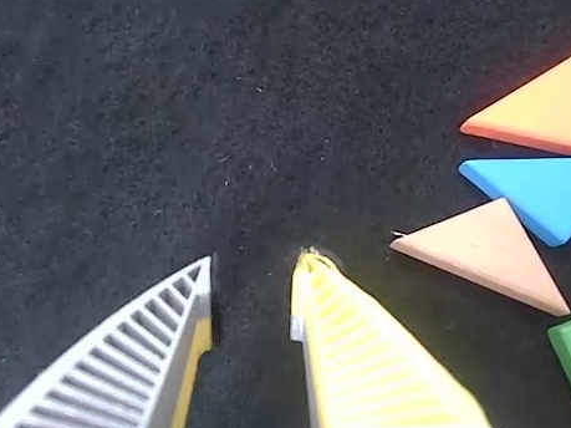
Operator: In three-dimensional space, how far apart are the spot at pixel (129, 285) and the spot at pixel (123, 232)?
Robot: Approximately 0.015 meters
Operator: i need the depth for the spot at pixel (286, 258)
Robot: Approximately 0.157 meters
Operator: How far into the scene is the spot at pixel (388, 273), counting from the camera?
Robot: Approximately 0.158 meters
Operator: Depth estimate for the spot at pixel (489, 301), please.
Robot: Approximately 0.157 meters
Operator: Tell me the distance between the camera and the spot at pixel (123, 232).
Robot: Approximately 0.157 meters
